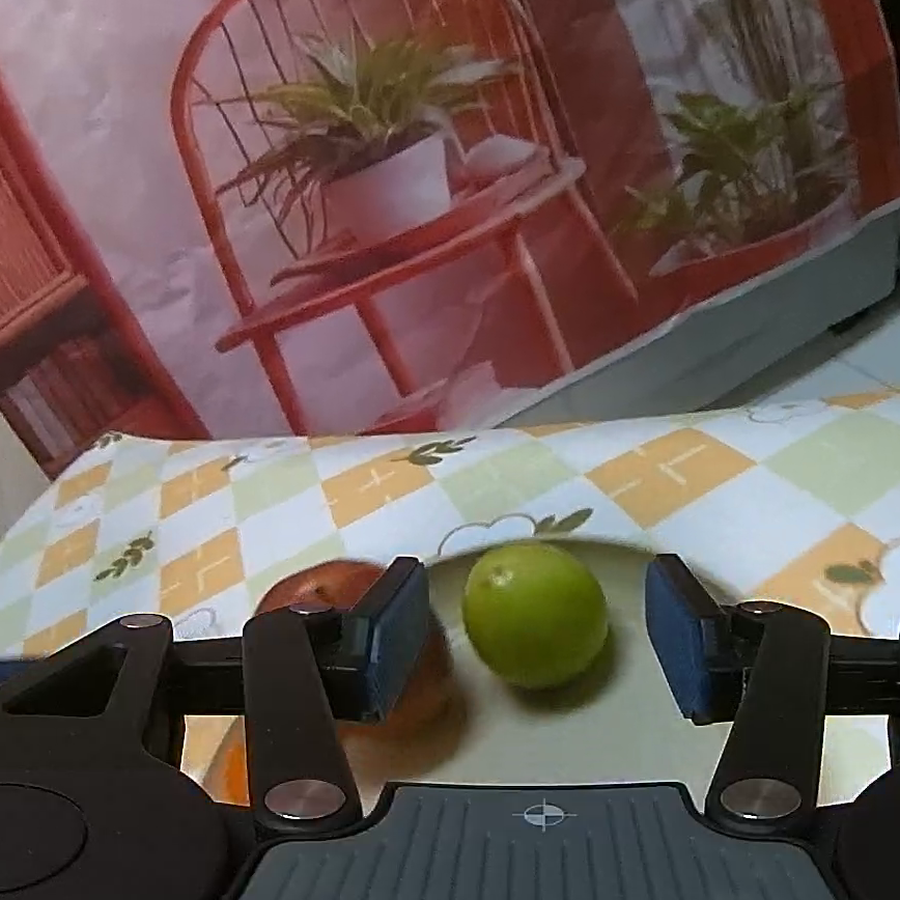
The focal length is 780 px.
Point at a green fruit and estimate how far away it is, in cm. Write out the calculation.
Pixel: (532, 609)
Opposite edges: (462, 615), (607, 615)
Apparent size = 607 - 462 = 145 px
Actual size ≈ 4.4 cm
Distance from the camera = focal length × actual size / apparent size = 780 × 4.4 / 145 = 23.7 cm
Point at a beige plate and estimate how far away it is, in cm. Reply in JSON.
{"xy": [613, 726], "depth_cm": 21.7}
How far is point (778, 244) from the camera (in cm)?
100.9
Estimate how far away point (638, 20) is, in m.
0.827
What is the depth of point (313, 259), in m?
0.810
